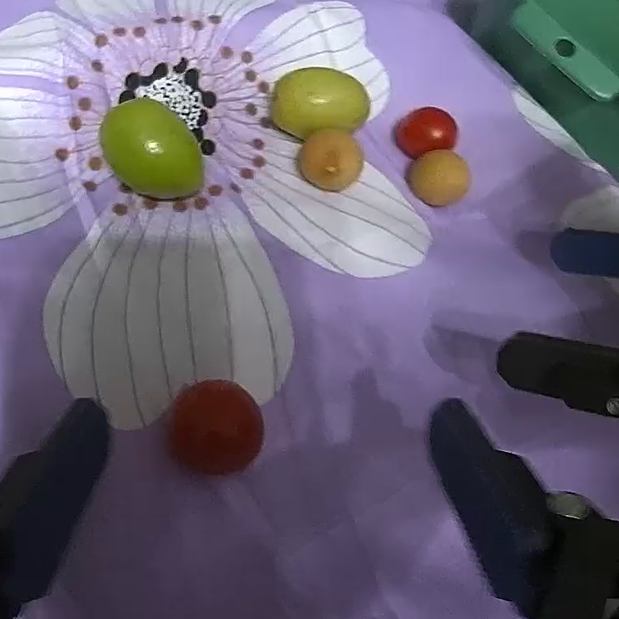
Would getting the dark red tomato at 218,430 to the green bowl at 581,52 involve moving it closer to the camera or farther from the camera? farther
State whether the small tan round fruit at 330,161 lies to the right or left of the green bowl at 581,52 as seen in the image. left
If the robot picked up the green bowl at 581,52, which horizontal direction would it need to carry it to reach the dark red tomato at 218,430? left
